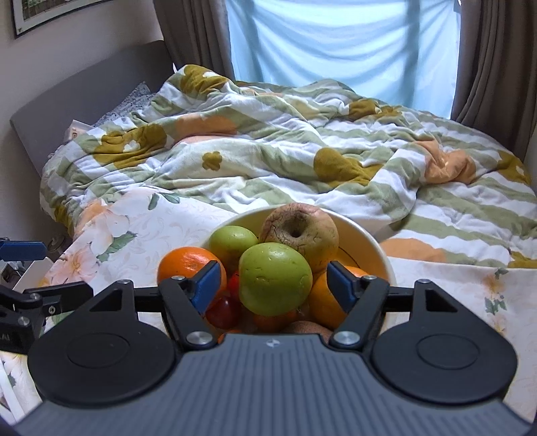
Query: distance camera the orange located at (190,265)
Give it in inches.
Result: 7.1 inches
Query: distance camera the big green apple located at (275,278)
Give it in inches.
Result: 6.2 inches
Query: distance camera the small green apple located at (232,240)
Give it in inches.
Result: 8.8 inches
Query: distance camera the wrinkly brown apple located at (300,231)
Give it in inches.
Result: 8.3 inches
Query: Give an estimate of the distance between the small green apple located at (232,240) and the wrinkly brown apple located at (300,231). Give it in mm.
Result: 62 millimetres
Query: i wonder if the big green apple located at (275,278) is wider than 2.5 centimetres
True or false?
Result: true
